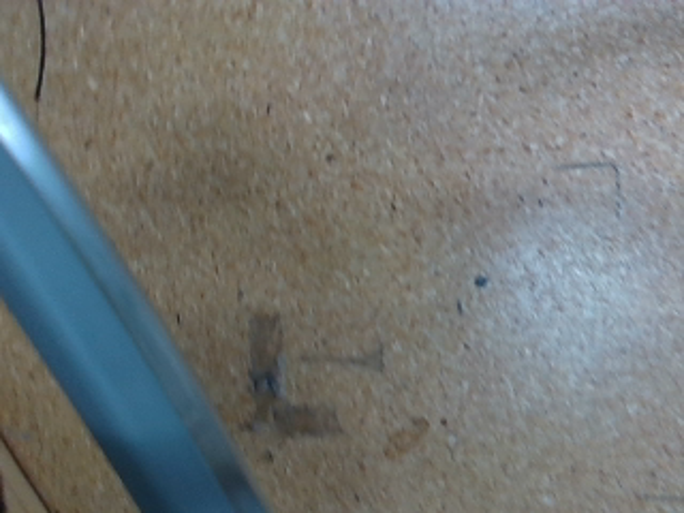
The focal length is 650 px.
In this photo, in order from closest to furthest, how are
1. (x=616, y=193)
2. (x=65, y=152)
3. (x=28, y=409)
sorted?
(x=616, y=193) → (x=65, y=152) → (x=28, y=409)

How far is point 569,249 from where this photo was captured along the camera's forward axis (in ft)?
0.641

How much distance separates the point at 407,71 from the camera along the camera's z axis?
0.191 meters

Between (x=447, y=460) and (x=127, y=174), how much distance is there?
0.468 feet

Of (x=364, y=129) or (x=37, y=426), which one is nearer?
(x=364, y=129)

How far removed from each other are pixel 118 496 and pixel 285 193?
0.137 meters

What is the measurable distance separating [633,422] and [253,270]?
0.129 m

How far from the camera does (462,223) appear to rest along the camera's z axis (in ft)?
0.654

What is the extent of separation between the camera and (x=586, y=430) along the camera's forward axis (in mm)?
208

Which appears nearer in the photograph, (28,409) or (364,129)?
(364,129)

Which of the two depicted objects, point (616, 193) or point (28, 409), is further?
point (28, 409)

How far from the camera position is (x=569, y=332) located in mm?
201

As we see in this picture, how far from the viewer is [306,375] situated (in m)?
0.222

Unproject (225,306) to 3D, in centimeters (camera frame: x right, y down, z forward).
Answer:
(-4.3, 1.7, 22.1)

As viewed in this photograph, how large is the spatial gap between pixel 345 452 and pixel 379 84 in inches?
4.86

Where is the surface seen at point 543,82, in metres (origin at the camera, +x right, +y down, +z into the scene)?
(0.054, -0.049, 0.185)

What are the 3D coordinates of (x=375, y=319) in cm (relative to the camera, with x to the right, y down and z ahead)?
(0.7, 2.1, 21.2)

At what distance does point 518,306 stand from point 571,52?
7.5 centimetres

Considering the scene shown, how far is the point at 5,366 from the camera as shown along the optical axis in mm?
243

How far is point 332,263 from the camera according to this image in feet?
0.690

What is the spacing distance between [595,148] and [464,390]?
8.5 centimetres

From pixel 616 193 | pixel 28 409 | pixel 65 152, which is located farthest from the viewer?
pixel 28 409

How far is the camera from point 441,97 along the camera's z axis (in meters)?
0.191
